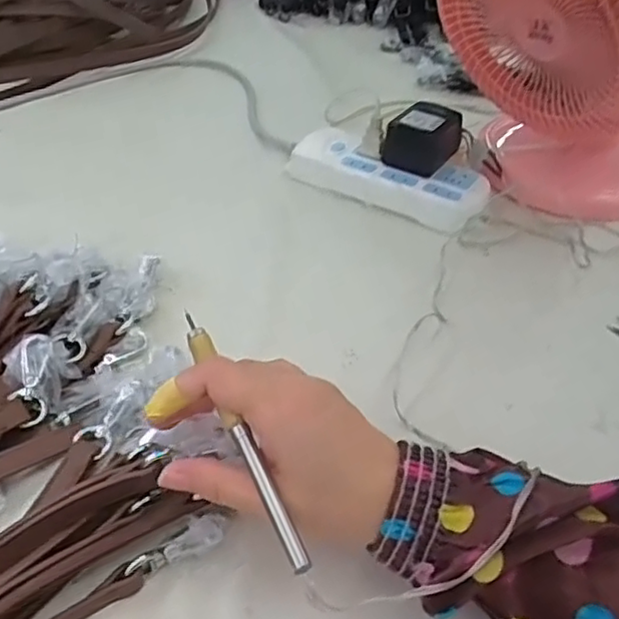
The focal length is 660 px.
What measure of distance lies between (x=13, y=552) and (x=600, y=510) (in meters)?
0.281

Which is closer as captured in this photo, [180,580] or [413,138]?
[180,580]

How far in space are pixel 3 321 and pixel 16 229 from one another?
225 mm

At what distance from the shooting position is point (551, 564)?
286 millimetres

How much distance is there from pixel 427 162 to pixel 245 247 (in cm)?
18.5

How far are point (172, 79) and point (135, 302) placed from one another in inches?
16.89

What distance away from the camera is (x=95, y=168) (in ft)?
2.192

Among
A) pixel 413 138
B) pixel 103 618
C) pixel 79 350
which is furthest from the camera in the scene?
pixel 413 138

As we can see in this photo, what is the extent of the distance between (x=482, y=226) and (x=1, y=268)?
0.392m

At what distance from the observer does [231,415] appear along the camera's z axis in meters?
0.306

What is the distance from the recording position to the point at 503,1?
0.578 metres

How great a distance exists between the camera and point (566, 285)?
1.779ft

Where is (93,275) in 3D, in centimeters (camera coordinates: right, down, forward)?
(-15.1, -2.4, 46.2)

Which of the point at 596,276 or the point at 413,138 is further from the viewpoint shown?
the point at 413,138

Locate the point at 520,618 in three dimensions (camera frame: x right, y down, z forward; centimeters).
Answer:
(9.1, 13.3, 28.4)

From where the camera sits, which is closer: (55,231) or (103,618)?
(103,618)

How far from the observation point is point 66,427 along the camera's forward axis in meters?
0.393

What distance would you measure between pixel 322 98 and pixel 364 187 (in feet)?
0.661

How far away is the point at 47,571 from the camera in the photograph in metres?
0.318

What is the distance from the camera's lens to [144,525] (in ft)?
1.083

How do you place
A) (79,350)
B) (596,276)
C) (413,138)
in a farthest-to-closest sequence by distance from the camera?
(413,138) → (596,276) → (79,350)

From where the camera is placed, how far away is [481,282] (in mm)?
519

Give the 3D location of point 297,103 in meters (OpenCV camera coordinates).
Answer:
(-0.013, -0.236, 0.754)
